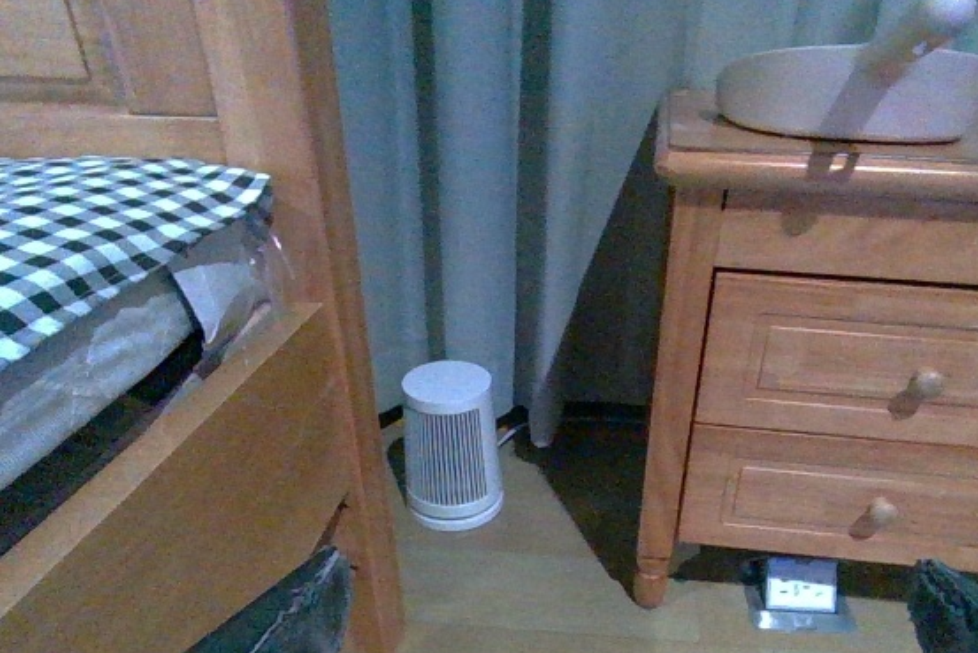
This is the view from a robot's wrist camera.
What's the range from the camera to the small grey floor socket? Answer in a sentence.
The distance between the lens and the small grey floor socket is 809 mm.
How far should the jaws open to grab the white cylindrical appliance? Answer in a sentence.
Side to side, the width of the white cylindrical appliance is about 118 mm.
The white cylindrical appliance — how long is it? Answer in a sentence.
In real life, the white cylindrical appliance is about 219 mm long.
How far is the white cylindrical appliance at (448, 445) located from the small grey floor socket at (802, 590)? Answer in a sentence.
The segment joining the white cylindrical appliance and the small grey floor socket has a length of 451 mm.
